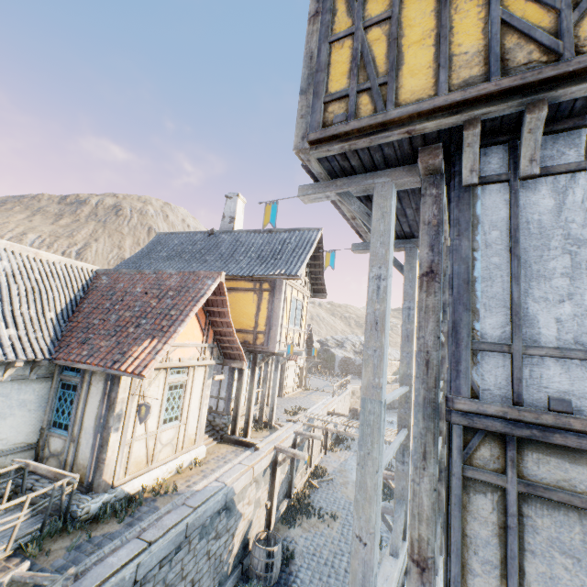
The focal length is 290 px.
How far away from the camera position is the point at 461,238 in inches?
126

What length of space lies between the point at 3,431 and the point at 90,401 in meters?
1.97

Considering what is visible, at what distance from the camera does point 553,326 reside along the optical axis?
2.73 meters

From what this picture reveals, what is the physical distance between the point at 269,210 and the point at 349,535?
13.9 m

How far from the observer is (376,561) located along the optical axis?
3346mm

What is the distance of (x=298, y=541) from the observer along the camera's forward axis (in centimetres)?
1158

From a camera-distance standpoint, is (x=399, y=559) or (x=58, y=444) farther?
(x=58, y=444)

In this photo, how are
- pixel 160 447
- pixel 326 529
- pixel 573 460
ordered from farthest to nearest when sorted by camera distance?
pixel 326 529, pixel 160 447, pixel 573 460

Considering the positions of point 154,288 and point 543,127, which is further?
point 154,288

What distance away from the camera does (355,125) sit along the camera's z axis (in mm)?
3422

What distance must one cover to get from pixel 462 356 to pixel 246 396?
12.6 m

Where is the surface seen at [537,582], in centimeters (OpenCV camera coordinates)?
(205, 243, 247)

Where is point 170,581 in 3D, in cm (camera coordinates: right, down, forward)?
(-277, 649, 660)

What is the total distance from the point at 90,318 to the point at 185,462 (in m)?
5.53

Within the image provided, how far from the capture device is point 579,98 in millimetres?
2703

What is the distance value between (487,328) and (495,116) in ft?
7.01

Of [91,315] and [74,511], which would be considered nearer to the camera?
[74,511]

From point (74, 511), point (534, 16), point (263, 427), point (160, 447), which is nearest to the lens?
point (534, 16)

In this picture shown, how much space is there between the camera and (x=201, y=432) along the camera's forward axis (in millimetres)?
10648

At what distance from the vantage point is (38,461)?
25.1 ft

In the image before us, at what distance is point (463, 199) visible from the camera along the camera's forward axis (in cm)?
327

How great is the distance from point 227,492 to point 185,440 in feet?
7.39

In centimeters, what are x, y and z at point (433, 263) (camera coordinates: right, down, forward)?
(167, -36, 351)
